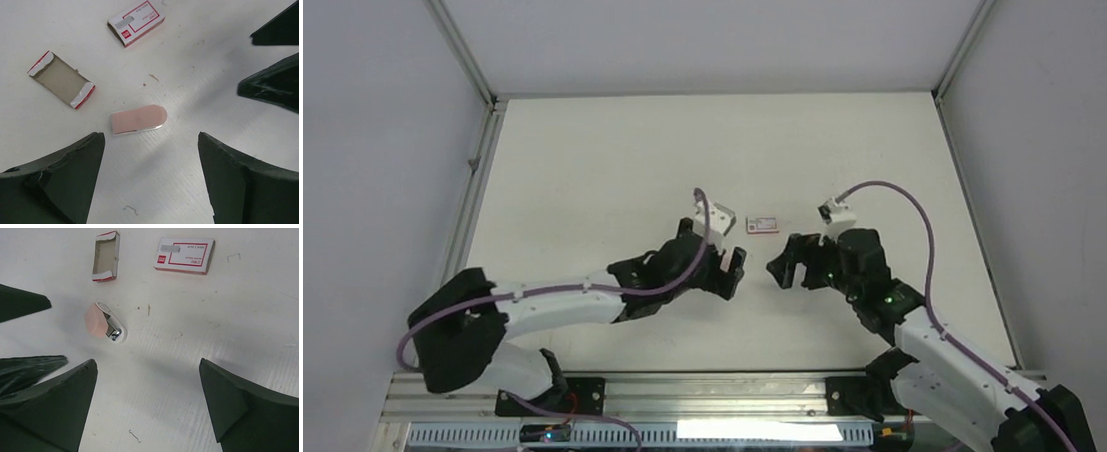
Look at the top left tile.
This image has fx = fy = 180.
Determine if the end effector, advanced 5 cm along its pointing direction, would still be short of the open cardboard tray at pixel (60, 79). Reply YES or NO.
YES
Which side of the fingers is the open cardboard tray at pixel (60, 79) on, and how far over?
11.2 cm left, more or less.
